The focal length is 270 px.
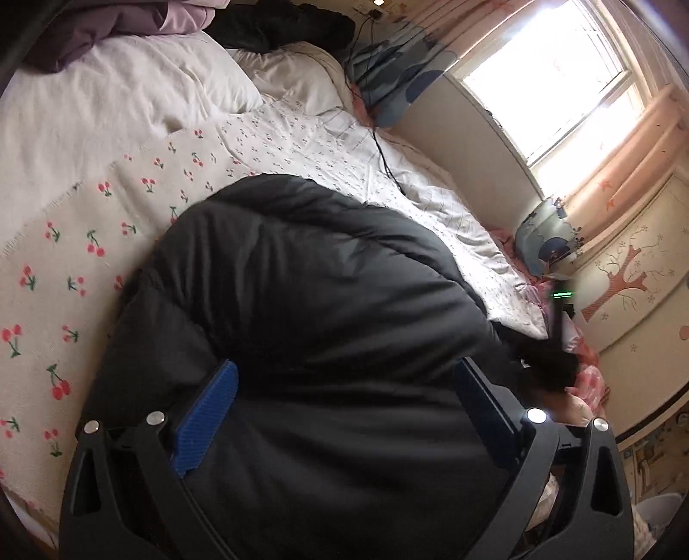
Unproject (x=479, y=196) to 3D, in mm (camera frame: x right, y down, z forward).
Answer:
(661, -454, 1147)

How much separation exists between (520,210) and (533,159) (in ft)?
0.980

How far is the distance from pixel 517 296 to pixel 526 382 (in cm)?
92.7

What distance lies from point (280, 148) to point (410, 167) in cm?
55.8

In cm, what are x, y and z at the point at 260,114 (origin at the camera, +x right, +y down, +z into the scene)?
(-15.9, -32.3, 40.3)

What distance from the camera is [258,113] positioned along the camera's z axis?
1.304ft

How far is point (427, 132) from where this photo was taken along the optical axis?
3.196 feet

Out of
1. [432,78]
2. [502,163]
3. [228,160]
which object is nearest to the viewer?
[228,160]

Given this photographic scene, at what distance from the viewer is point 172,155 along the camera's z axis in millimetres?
179

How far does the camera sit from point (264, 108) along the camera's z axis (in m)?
0.421

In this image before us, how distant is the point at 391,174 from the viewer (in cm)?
71.5

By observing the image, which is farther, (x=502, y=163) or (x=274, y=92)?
(x=502, y=163)

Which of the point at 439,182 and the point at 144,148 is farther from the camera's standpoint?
the point at 439,182

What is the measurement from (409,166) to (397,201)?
28.3cm

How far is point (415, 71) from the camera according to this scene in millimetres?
728

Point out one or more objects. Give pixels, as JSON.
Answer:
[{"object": "black cable", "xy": [386, 166]}, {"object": "cherry-print sheet", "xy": [64, 267]}, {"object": "window", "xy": [546, 73]}, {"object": "large black puffer jacket", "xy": [310, 309]}, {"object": "dark garment", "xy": [279, 26]}]

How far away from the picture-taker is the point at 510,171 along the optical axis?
103.3cm

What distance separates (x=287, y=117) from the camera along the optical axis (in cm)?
47.4
